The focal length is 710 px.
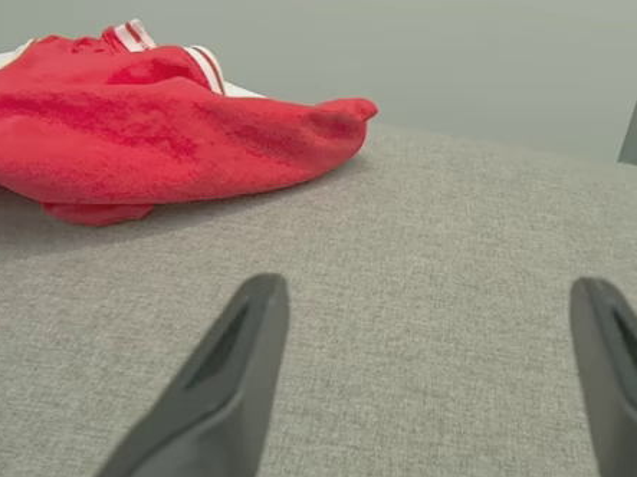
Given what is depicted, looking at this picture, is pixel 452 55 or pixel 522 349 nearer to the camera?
pixel 522 349

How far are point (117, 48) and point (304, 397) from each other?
10.69 inches

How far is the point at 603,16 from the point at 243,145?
19.51 inches

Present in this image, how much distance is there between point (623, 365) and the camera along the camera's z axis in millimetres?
82

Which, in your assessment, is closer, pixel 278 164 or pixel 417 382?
pixel 417 382

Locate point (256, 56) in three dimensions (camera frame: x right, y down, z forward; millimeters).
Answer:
(-65, -197, 781)

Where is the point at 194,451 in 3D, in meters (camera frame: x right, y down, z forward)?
(-0.013, 0.023, 0.077)

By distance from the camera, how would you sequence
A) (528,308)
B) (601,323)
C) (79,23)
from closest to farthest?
(601,323) < (528,308) < (79,23)

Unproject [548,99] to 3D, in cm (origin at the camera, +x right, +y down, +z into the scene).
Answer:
(24.5, -14.9, 73.3)

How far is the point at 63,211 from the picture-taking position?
323mm

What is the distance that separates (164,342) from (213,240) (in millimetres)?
68

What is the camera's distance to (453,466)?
0.224m

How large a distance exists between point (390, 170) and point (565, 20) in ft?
1.313

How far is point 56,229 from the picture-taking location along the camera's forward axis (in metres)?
0.329

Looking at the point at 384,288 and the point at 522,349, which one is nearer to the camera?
the point at 522,349

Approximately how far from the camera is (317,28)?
75.0cm

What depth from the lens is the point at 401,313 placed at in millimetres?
286

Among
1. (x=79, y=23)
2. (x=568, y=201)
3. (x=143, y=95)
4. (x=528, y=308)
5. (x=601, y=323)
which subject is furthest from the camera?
(x=79, y=23)

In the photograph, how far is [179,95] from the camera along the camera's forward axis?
332 mm

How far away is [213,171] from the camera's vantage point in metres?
0.332

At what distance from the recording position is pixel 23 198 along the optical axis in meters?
0.350

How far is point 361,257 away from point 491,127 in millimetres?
494

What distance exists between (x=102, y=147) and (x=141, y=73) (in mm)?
66
